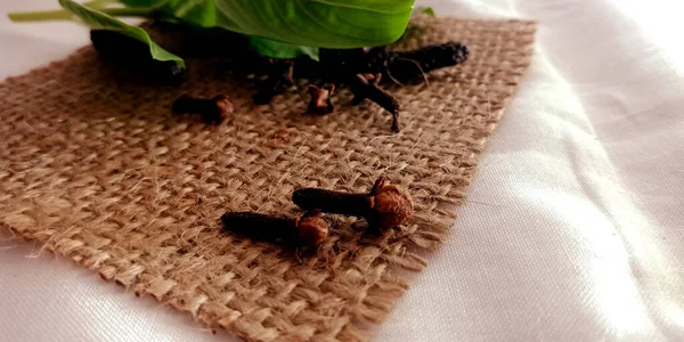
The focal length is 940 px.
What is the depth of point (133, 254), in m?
0.122
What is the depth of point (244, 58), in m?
0.165
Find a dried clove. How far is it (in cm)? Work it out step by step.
Location: (361, 204)
Edge pixels: (292, 197), (413, 208)
Span in pixels = √((413 - 292)² + (208 - 197)²) = 121 px
True span ≈ 1.6 cm
Distance from the camera = focal length × true span / span in pixels = 940 × 1.6 / 121 = 12.4 cm
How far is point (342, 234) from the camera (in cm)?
12.4
